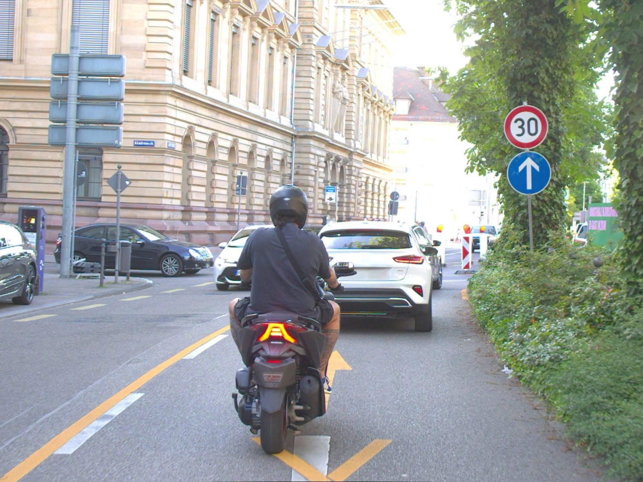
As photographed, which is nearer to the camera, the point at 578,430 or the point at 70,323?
the point at 578,430

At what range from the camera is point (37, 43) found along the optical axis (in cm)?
4656

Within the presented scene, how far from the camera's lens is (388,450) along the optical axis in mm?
9090

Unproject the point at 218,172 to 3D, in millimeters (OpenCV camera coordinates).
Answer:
(-3936, -2612, 52820)

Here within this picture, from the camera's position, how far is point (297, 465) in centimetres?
851

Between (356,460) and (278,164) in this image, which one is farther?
(278,164)

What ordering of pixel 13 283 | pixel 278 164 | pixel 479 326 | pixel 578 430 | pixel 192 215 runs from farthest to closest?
1. pixel 278 164
2. pixel 192 215
3. pixel 13 283
4. pixel 479 326
5. pixel 578 430

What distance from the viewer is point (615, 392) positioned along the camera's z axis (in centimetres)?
864

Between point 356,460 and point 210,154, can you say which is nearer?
point 356,460

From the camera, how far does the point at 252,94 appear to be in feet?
185

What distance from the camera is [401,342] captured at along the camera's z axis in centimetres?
1683

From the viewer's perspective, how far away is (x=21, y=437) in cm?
954

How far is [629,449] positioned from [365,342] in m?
9.21

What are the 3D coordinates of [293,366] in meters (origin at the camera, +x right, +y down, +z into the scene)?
(-0.17, 0.75, 8.31)

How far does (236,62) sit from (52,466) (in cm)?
4621

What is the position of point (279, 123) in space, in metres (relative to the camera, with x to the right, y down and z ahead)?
(-1.84, -5.13, 60.67)

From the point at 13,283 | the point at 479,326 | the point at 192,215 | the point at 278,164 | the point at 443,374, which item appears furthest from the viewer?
the point at 278,164

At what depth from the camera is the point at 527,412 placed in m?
11.1

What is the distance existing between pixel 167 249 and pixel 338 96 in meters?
38.7

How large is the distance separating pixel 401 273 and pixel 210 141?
33.1m

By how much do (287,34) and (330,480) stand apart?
178 ft

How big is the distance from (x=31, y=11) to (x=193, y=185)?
7.99 meters

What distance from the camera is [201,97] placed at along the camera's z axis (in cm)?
4800
